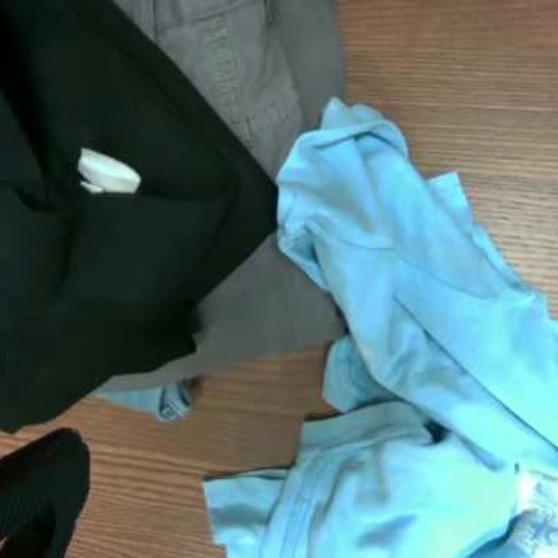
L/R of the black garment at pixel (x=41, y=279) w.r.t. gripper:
left
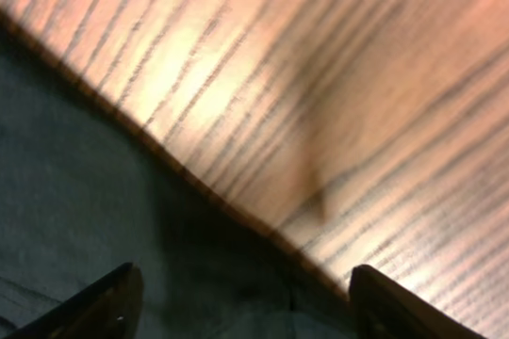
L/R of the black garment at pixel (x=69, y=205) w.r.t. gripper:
left
